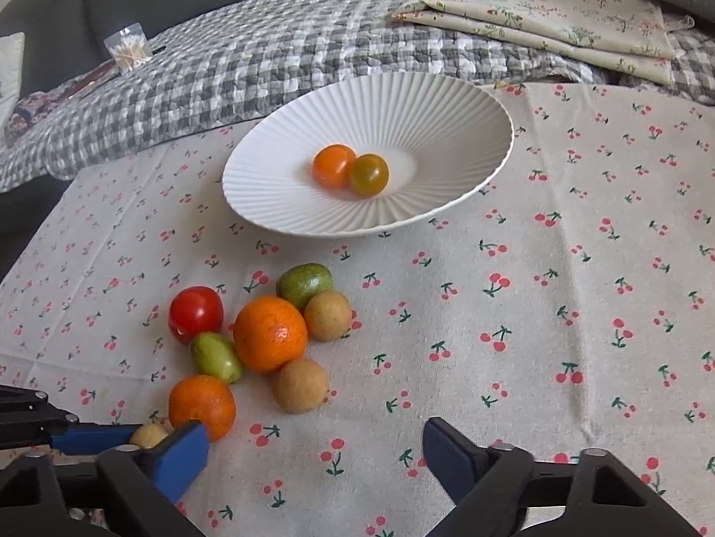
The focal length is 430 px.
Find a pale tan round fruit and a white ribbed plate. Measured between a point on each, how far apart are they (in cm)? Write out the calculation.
Pale tan round fruit: at (301, 382), depth ~ 21.0 cm
White ribbed plate: at (442, 135), depth ~ 29.9 cm
Gap in the image plane ~ 20.2 cm
Depth gap = 29.9 - 21.0 = 8.9 cm
Total distance = sqrt(gap in the image plane**2 + depth gap**2) = sqrt(20.2**2 + 8.9**2) = 22.1 cm
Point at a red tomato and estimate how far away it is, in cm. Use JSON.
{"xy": [196, 310], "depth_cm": 25.3}
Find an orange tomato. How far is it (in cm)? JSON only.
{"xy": [330, 164], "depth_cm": 30.1}
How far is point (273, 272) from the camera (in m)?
0.290
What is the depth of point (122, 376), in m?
0.280
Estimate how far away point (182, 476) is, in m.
0.104
